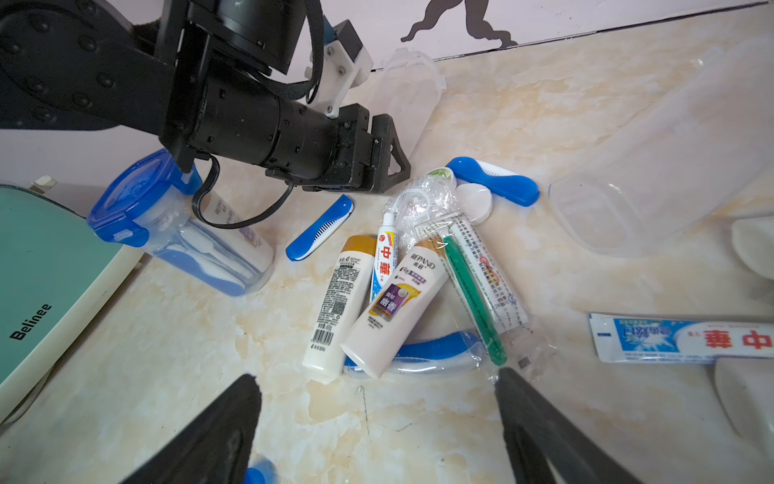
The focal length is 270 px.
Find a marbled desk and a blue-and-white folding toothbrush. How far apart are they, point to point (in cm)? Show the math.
Marbled desk: pixel (168, 378), depth ≈ 29.1 cm
Blue-and-white folding toothbrush: pixel (321, 228), depth ≈ 32.5 cm
Gap in the image plane ≈ 21.8 cm
Depth gap = 32.5 − 29.1 = 3.4 cm
Straight-line distance = √(gap in the image plane² + depth gap²) = √(21.8² + 3.4²) = 22.1 cm
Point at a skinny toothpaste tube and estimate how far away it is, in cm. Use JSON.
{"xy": [385, 259], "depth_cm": 25.1}
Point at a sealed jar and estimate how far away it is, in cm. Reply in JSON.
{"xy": [259, 251], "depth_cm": 31.0}
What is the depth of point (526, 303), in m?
0.209
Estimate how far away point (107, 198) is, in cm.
23.0
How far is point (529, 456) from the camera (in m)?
0.084
